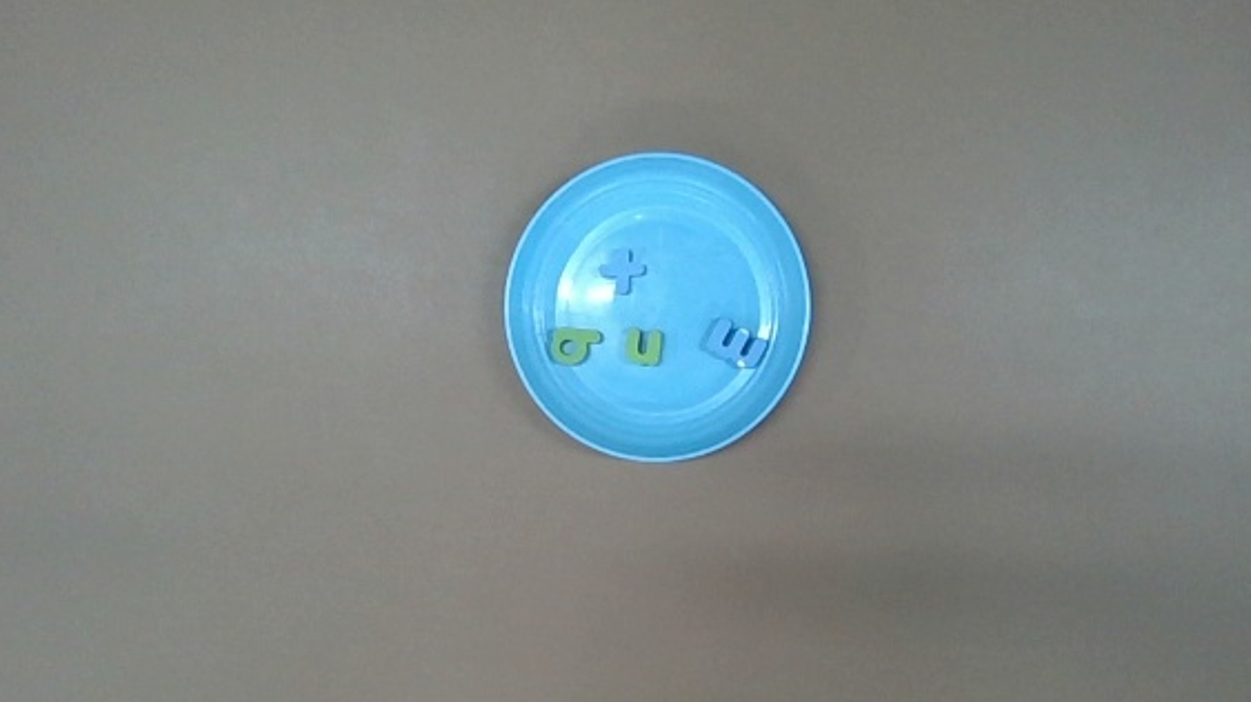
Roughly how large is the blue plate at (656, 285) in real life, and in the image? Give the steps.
Actual span ≈ 19.9 cm
Edges: (657, 154), (657, 460)
Span in the image = 460 - 154 = 306 px
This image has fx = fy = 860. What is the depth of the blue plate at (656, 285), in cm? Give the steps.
Depth = focal length * actual span / span in the image = 860 * 19.9 / 306 = 55.9 cm
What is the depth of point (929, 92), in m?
0.562
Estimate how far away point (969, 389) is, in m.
0.589
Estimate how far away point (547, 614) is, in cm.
62.0
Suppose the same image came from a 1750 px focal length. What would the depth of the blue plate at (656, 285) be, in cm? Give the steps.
Depth = focal length * actual span / span in the image = 1750 * 19.9 / 306 = 113.8 cm
